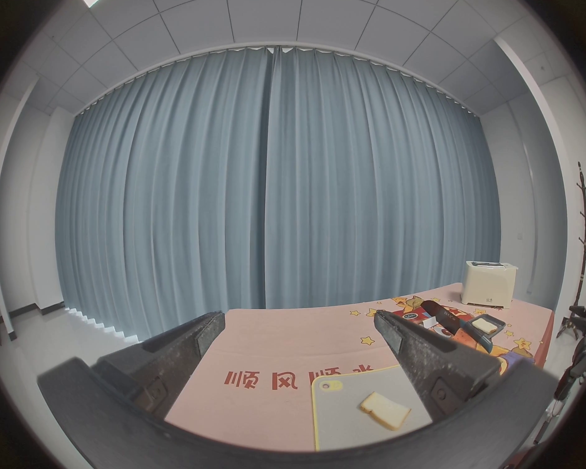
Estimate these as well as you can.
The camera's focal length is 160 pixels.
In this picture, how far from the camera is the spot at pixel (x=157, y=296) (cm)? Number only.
101.0

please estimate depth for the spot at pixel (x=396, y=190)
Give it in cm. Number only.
111.4

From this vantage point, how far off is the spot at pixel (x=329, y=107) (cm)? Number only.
107.8

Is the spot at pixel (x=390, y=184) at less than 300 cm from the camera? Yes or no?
yes

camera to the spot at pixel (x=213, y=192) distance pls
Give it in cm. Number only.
102.2

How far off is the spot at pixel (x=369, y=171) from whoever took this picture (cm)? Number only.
110.2

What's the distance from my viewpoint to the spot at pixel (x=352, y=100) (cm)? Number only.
109.6

